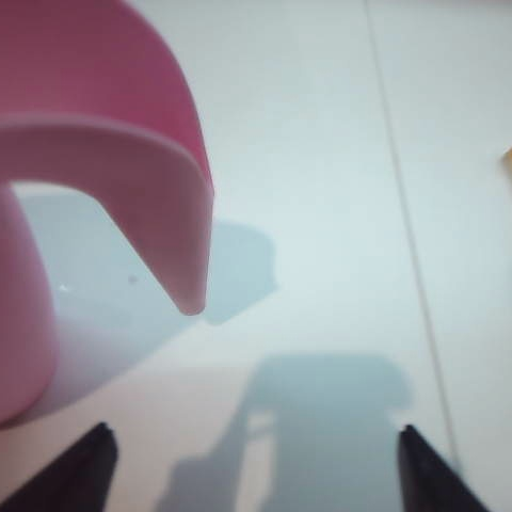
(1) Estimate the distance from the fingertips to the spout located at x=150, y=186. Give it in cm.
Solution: 7.0
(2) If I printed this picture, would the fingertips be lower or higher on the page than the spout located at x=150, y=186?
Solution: lower
